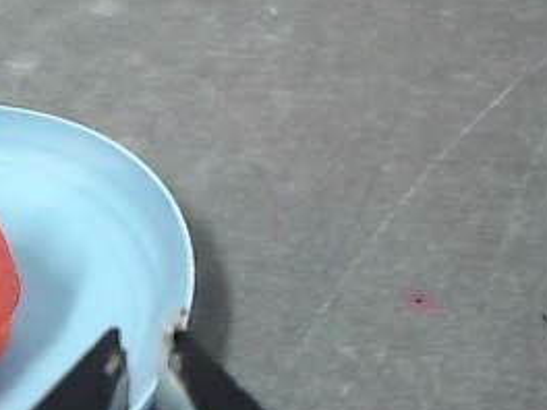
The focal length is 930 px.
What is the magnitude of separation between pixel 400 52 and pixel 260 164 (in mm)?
102

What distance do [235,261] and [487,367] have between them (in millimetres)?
85

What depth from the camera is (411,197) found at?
1.119 feet

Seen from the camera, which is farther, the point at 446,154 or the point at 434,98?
the point at 434,98

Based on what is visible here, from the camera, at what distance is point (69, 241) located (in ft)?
1.03

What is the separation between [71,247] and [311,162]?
9.9cm

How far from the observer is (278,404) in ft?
0.88

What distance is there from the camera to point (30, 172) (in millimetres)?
334

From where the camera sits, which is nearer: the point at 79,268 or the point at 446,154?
the point at 79,268

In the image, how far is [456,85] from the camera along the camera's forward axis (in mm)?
398

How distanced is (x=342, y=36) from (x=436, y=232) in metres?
0.14

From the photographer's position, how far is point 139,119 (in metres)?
0.38

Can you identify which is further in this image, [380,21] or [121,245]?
[380,21]

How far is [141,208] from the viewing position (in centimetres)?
31.0

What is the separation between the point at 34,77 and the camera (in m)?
0.41

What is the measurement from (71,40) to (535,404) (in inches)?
10.48

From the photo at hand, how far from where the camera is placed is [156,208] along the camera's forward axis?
304 millimetres

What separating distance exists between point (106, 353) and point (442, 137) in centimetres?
26.8

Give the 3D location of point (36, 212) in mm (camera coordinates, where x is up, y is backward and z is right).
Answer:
(-3, -325, -84)

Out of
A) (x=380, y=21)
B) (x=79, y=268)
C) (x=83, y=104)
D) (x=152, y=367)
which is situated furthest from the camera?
(x=380, y=21)

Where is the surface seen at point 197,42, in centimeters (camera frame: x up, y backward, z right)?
(7.5, -42.9, -3.5)

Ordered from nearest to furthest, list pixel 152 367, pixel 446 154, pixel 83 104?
pixel 152 367, pixel 446 154, pixel 83 104

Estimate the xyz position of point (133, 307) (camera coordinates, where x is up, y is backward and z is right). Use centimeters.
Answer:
(-3.2, -28.9, -4.3)
